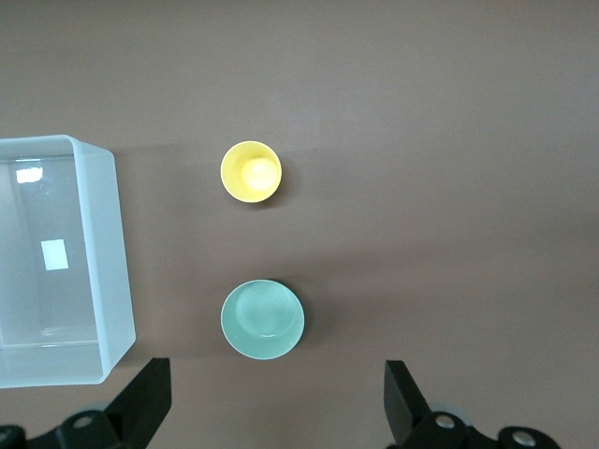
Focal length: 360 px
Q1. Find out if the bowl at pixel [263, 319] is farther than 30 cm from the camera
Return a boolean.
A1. true

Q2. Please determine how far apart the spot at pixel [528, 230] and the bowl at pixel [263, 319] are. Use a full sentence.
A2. The distance of the spot at pixel [528, 230] from the bowl at pixel [263, 319] is about 42.5 cm.

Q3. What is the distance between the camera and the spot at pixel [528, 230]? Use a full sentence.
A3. The camera is separated from the spot at pixel [528, 230] by 54.2 cm.

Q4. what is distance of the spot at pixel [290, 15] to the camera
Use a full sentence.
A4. The camera sees the spot at pixel [290, 15] at a depth of 49.9 cm.

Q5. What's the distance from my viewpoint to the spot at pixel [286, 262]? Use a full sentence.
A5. The scene depth at the spot at pixel [286, 262] is 55.8 cm.

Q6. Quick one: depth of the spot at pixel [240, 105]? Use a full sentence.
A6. The camera sees the spot at pixel [240, 105] at a depth of 52.0 cm.

